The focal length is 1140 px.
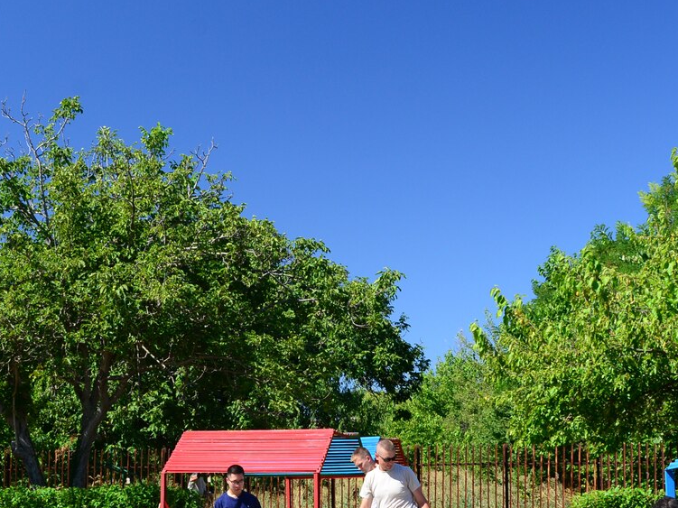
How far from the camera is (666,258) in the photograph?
18778 mm

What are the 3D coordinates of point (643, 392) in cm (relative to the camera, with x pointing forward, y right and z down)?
(1771, 465, 214)

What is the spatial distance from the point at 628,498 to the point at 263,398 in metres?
9.32

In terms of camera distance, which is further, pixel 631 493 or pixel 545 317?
pixel 545 317

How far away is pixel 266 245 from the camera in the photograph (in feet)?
77.0

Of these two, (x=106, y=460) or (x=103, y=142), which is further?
(x=106, y=460)

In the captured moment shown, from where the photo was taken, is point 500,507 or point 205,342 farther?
point 500,507

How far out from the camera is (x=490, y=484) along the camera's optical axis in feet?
92.3

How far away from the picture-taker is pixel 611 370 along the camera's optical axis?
17430 millimetres

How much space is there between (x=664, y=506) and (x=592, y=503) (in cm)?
1068

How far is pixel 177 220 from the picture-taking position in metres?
21.0

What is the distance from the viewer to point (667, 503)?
6.91 m

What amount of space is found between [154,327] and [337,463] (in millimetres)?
4659

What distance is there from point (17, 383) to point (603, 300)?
10886mm

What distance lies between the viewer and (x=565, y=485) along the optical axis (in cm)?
2799

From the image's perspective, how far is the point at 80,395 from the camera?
21.5 m

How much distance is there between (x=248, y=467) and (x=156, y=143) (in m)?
8.41

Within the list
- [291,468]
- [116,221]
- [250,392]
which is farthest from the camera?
[250,392]

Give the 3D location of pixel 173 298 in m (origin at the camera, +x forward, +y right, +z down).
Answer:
(19.07, -2.80, 0.76)

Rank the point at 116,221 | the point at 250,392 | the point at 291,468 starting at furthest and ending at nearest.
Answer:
the point at 250,392 → the point at 116,221 → the point at 291,468

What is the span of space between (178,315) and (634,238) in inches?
632

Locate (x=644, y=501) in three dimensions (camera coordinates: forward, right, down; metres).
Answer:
(16.89, 4.47, 3.65)

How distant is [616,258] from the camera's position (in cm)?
3749
